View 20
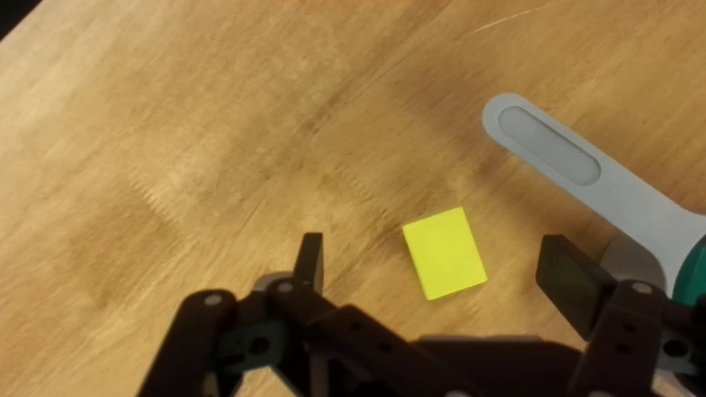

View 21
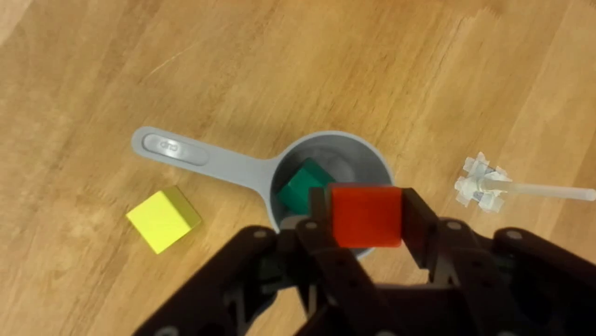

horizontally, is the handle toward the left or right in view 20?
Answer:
right
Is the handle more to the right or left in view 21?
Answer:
left
